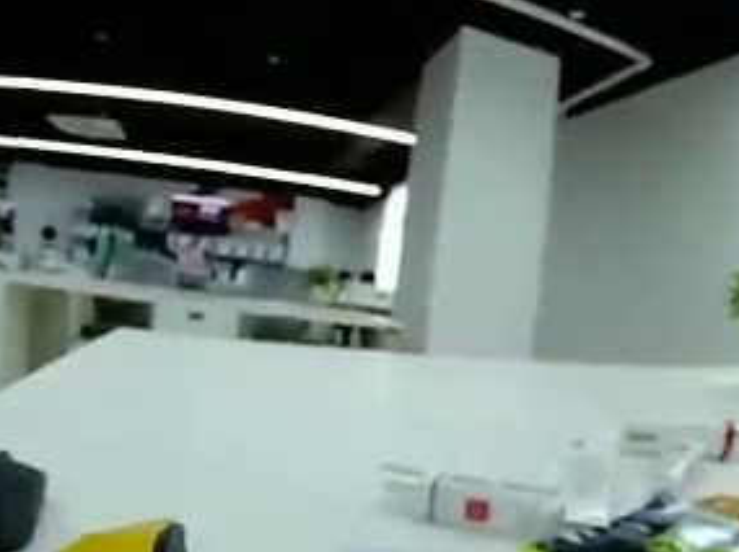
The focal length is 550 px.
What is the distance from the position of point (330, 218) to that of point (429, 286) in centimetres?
247.2

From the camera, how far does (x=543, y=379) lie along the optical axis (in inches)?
40.93

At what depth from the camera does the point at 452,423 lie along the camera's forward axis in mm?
601

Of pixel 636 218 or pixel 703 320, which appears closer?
pixel 703 320

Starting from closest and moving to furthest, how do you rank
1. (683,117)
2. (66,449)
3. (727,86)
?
1. (66,449)
2. (727,86)
3. (683,117)

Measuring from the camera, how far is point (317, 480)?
381 millimetres

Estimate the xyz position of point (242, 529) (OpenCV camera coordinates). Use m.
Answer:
(-0.076, 0.141, 0.281)

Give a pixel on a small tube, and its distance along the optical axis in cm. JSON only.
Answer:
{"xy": [680, 449], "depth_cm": 39.4}

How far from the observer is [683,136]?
119.46 inches

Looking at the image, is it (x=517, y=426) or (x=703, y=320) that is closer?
(x=517, y=426)

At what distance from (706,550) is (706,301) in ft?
9.836

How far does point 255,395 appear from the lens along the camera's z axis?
644 mm

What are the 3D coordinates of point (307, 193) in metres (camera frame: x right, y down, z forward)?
(-0.630, -0.818, 5.423)

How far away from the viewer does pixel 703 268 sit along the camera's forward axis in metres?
2.754

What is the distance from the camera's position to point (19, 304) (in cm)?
237.8

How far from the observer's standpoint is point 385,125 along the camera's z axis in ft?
15.884

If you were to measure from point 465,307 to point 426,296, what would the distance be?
0.777 feet

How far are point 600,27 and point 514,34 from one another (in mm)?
566

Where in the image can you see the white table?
(226, 397)

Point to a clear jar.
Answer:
(587, 475)
